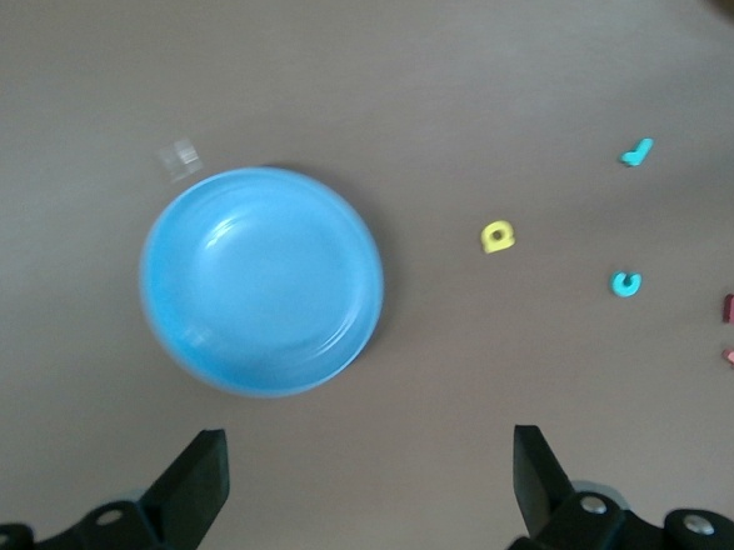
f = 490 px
how much distance between gripper fingers and the blue plate at pixel (263,275)
Answer in a sentence.
Answer: Distance from the claw tips to the blue plate at pixel (263,275) is estimated at 28.5 centimetres.
